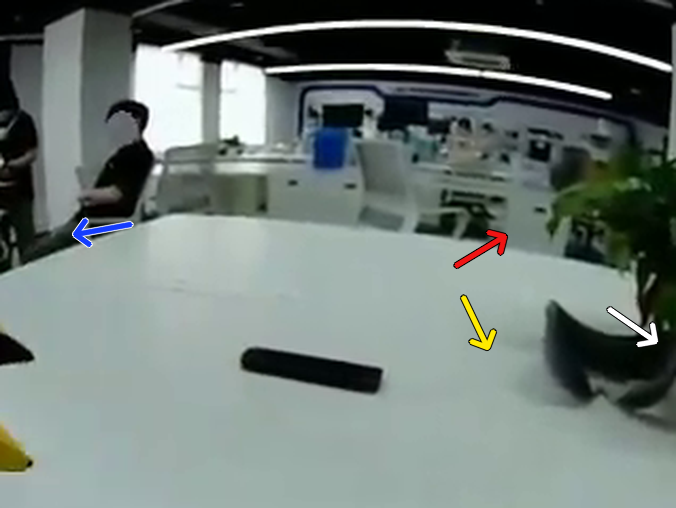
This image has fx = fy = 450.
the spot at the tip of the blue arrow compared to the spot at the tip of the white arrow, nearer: The spot at the tip of the white arrow.
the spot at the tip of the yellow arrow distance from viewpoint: 0.52 m.
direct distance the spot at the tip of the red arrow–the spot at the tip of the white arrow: 2.27 m.
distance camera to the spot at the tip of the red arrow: 2.58 m.
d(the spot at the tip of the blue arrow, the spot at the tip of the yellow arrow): 2.13 m.
